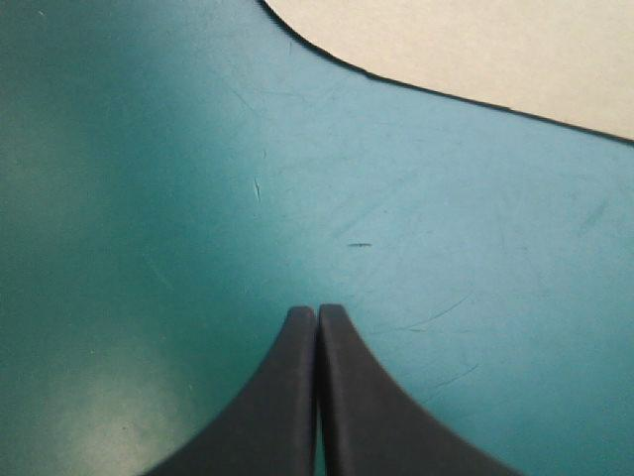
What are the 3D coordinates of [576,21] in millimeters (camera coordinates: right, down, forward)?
(120, -88, 225)

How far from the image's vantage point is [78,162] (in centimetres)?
21.6

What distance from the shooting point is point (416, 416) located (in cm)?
7.2

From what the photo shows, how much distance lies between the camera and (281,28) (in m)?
0.228

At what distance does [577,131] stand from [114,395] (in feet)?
0.729

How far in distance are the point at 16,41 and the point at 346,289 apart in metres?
0.189

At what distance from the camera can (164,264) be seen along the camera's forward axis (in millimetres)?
206

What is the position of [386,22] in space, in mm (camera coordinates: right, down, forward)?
(34, -88, 227)

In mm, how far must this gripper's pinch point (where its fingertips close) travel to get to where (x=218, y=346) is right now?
91

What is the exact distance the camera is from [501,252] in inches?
8.07

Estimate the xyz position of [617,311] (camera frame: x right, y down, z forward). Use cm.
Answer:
(12.3, 4.0, 19.9)

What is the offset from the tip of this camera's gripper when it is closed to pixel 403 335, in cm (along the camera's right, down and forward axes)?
(3.5, 1.8, 7.9)

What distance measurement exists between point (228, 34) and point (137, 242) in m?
0.103

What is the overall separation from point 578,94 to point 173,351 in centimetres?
20.5

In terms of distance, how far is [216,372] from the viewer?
19.7 centimetres

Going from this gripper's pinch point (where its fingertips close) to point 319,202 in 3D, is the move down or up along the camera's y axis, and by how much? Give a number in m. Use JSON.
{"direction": "up", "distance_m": 0.036}

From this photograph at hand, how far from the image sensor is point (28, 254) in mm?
208

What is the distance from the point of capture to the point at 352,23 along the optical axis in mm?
227

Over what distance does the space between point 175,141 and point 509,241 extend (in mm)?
150

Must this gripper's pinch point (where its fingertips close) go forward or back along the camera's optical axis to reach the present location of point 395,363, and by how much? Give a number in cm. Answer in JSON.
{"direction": "forward", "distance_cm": 7.7}

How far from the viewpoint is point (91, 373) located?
19.8 centimetres

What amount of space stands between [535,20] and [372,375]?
205 mm
